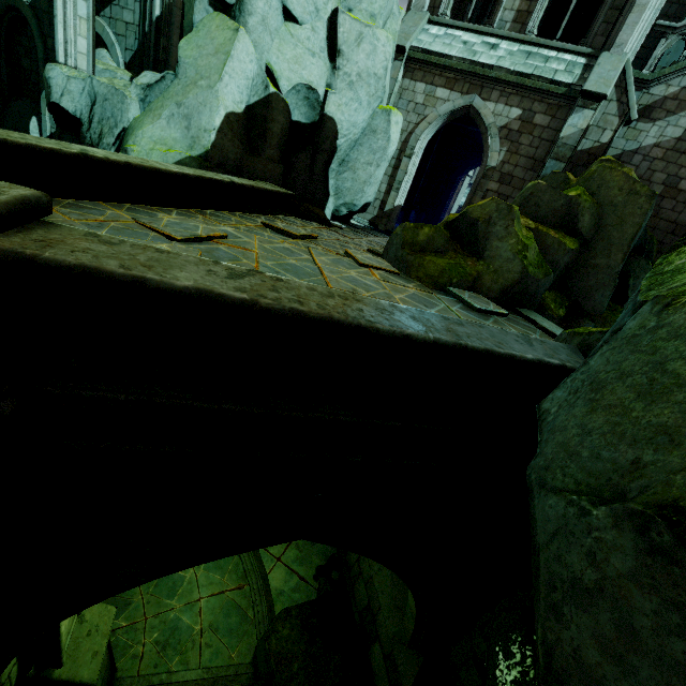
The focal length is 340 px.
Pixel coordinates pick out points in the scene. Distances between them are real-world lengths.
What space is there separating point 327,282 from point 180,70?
797cm

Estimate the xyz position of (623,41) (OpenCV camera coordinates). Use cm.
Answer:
(868, -935, 1062)

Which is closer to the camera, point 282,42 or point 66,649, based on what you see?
point 66,649

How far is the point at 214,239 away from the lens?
19.0 feet

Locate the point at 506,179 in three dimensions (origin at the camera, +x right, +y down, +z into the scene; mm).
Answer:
(5994, -5994, 12578)

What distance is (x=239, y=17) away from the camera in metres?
8.64

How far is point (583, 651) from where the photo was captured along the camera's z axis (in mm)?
1384

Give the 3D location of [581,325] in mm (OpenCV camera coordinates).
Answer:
(6334, -470, 9109)

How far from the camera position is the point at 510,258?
802cm

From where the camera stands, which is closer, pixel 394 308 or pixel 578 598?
pixel 578 598

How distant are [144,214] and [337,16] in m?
8.41

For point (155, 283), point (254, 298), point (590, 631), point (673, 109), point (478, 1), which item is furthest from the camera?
point (478, 1)

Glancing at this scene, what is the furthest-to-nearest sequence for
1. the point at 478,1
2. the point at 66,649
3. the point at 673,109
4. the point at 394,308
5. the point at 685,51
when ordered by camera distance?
the point at 478,1, the point at 685,51, the point at 673,109, the point at 66,649, the point at 394,308

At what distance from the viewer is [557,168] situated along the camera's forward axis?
11609 millimetres

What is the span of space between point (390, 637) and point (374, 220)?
13.9 meters

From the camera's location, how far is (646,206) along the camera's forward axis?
30.0ft

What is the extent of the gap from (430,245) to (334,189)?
5.29 m

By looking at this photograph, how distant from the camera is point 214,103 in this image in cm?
860

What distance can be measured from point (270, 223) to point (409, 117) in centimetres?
890

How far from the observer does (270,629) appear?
735 centimetres

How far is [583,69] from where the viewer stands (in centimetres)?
1106

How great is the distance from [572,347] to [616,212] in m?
7.67

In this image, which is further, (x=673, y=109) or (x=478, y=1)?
(x=478, y=1)
